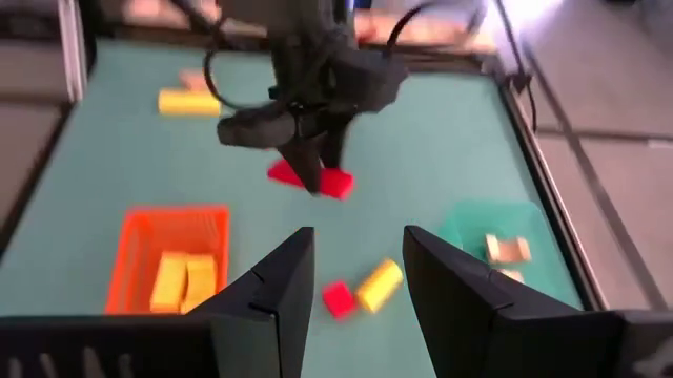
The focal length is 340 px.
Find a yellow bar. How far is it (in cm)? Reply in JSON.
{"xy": [171, 272], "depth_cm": 38.7}
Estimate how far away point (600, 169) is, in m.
1.86
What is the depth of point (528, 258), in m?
0.45
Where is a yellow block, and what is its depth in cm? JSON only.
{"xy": [374, 292], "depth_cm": 40.5}
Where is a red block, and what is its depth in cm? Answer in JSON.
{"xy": [338, 297], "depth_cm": 40.3}
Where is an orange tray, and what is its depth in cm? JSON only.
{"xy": [185, 229], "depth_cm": 41.8}
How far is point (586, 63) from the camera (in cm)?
244.0
